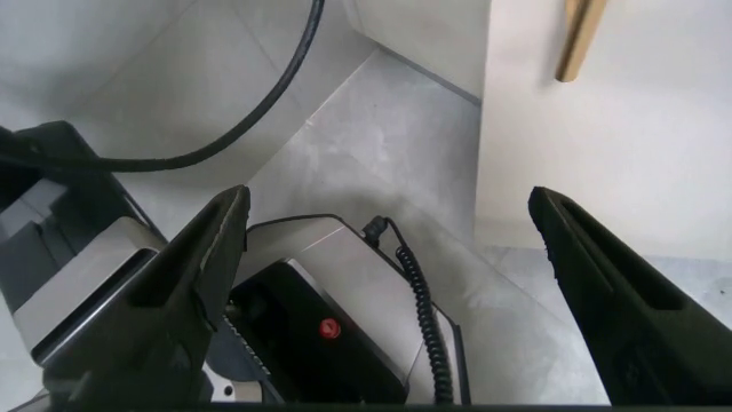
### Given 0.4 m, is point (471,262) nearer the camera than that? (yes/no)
no

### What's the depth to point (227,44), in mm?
591

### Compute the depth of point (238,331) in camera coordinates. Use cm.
56

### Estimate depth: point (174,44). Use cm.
54

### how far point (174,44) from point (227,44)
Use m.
0.08

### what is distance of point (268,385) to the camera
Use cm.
54

